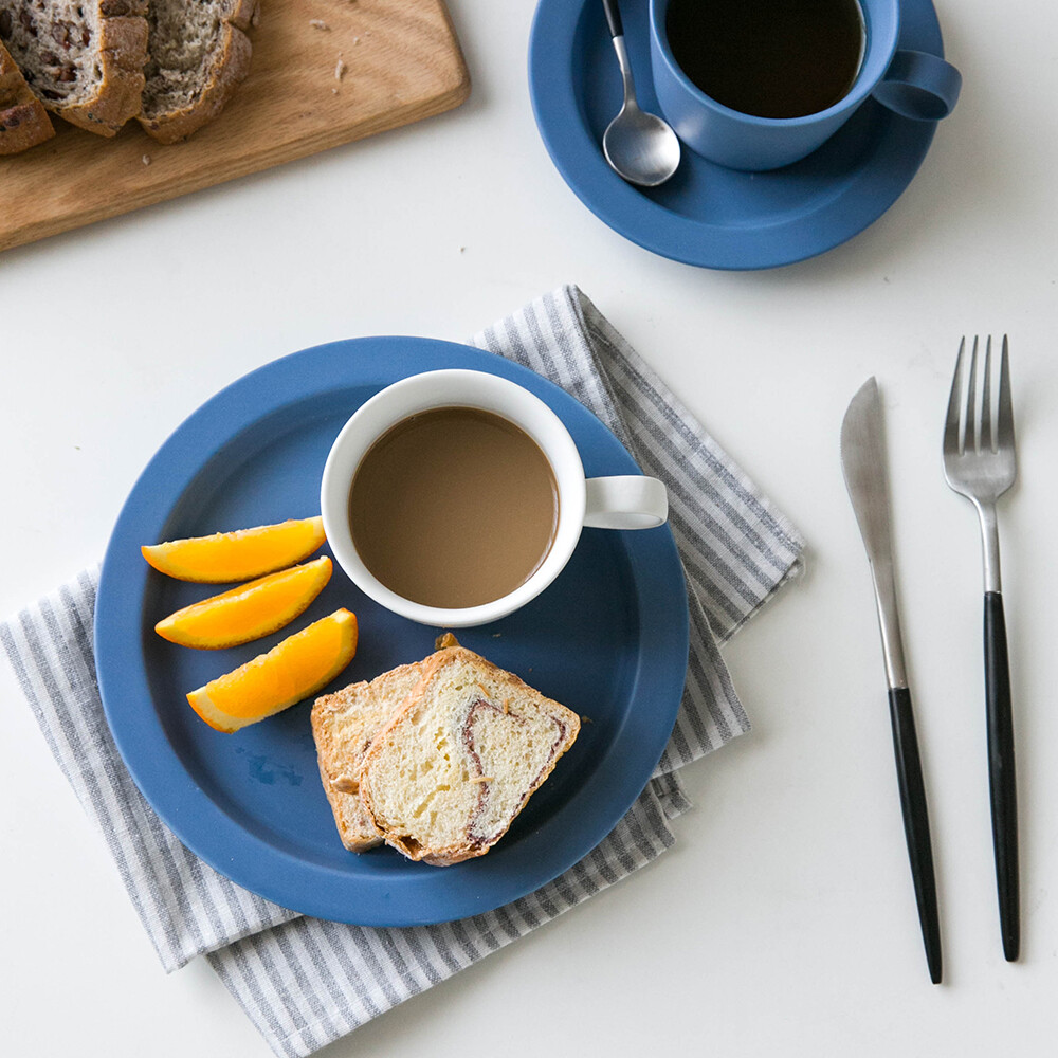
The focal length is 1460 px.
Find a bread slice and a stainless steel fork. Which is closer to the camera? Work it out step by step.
Bread slice: at (460, 759), depth ≈ 46.9 cm
Stainless steel fork: at (985, 484), depth ≈ 53.4 cm
Comparison: 46.9 < 53.4
Closer: bread slice
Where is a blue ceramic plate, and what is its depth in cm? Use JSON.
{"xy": [273, 756], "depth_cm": 49.3}
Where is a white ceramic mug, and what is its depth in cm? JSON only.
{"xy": [539, 426], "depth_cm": 47.0}
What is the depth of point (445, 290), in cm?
54.2
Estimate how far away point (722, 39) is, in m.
0.499
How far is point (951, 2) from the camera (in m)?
0.545
